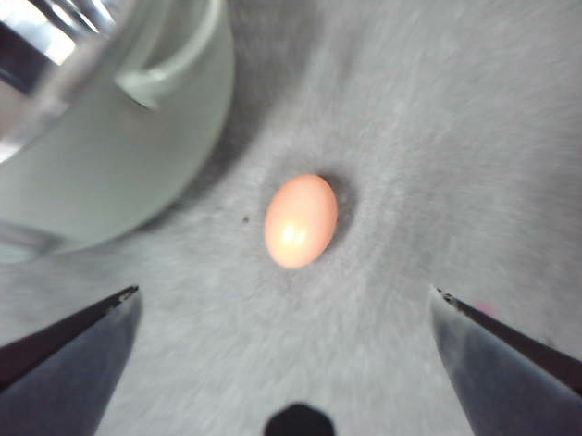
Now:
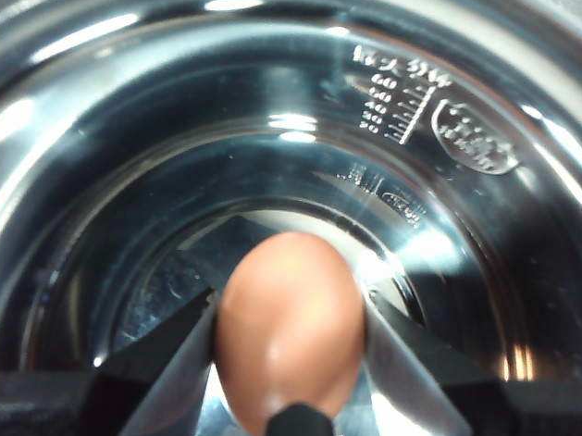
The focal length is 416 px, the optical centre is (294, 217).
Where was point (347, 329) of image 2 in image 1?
moved
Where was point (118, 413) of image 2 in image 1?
on the gripper
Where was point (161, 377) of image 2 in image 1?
on the gripper
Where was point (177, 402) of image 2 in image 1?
on the gripper
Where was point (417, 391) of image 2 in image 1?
on the gripper
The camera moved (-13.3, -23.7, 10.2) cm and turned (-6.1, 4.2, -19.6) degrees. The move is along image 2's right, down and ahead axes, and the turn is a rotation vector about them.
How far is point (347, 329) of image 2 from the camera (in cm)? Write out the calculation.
In image 1: it moved, so can't triangulate
Estimated depth ~ 10.7 cm
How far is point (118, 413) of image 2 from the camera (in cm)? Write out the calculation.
In image 1: it moves with the camera, so can't triangulate
Estimated depth ~ 6.7 cm
